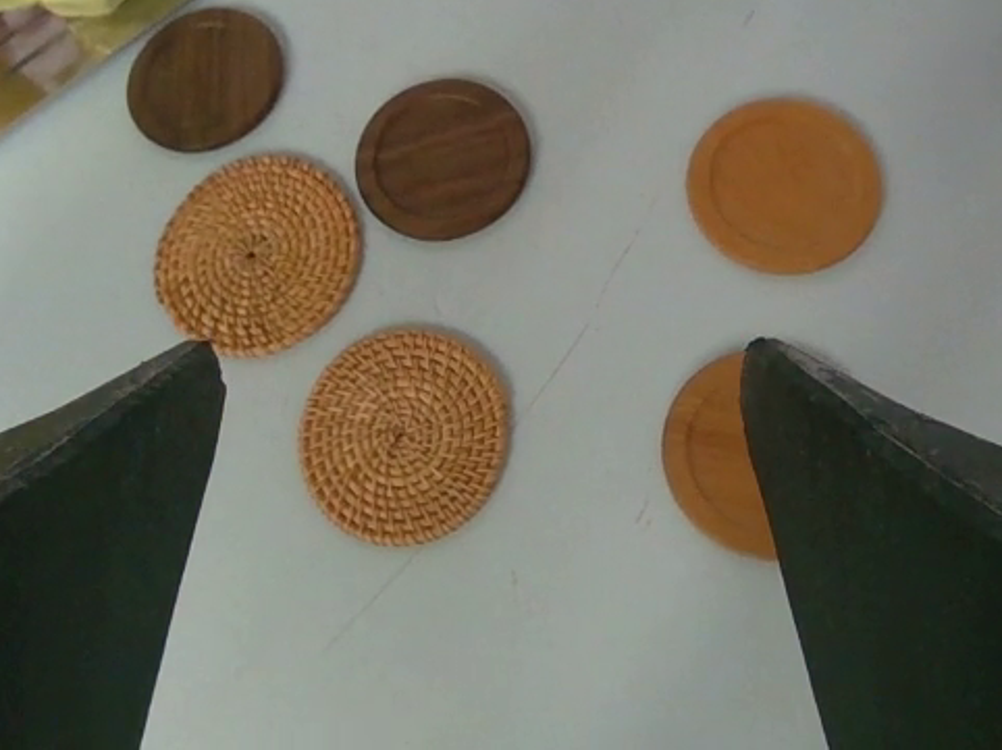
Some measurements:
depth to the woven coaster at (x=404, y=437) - 41.3 cm
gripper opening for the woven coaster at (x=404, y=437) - 9.7 cm
